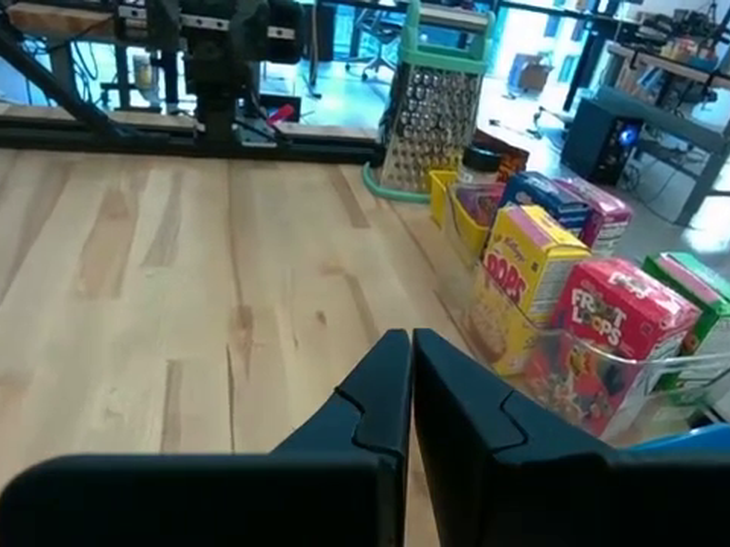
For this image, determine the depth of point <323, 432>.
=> 6.3 centimetres
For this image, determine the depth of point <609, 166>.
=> 337.5 centimetres
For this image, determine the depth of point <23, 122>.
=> 67.9 centimetres
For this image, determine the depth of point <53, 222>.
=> 51.7 centimetres
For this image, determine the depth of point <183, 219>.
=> 56.3 centimetres
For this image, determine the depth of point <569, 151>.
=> 350.8 centimetres
